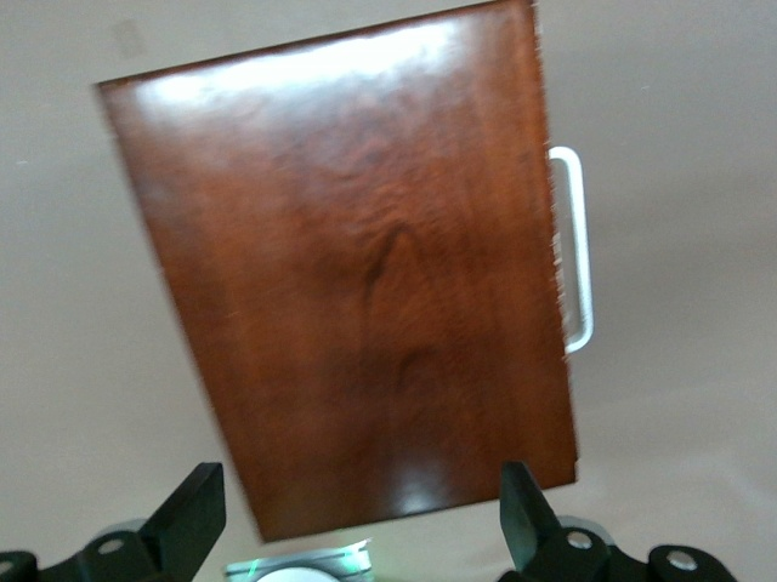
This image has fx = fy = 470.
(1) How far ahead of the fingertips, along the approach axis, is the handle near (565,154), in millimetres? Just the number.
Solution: 344
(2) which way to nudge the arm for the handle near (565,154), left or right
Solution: right
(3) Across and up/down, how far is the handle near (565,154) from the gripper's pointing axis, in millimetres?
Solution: 191 right, 181 up
